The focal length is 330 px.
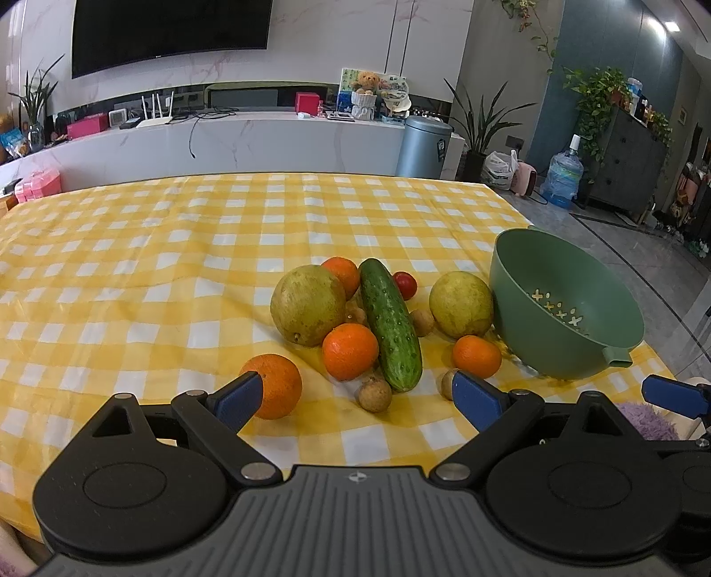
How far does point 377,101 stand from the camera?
65.19 inches

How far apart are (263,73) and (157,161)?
740 millimetres

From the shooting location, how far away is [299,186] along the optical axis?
537 millimetres

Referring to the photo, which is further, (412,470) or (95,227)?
(95,227)

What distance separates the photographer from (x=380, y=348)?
0.257 m

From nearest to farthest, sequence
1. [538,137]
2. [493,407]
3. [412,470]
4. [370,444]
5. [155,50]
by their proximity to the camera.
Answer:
[412,470]
[493,407]
[370,444]
[155,50]
[538,137]

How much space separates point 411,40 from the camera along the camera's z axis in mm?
1481

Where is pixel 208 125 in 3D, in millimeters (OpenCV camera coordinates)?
(-740, -850, 1370)

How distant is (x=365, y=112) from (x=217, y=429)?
1885 millimetres

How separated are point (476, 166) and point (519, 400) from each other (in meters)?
2.122

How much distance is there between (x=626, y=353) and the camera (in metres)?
0.206

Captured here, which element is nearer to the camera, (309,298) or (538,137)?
(309,298)

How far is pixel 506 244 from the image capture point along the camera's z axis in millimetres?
338

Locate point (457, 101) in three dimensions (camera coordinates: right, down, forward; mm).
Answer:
(644, -1243, 1785)

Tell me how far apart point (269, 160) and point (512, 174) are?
1516 mm

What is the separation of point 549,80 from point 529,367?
97.16 inches

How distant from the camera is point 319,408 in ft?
0.752

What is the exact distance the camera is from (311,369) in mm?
253

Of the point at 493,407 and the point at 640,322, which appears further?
the point at 640,322

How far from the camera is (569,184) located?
192.4 centimetres

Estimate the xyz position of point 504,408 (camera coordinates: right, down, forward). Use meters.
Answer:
(0.048, 0.037, 0.097)

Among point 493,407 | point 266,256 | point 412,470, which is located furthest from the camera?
point 266,256

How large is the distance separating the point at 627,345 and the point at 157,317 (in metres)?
0.457
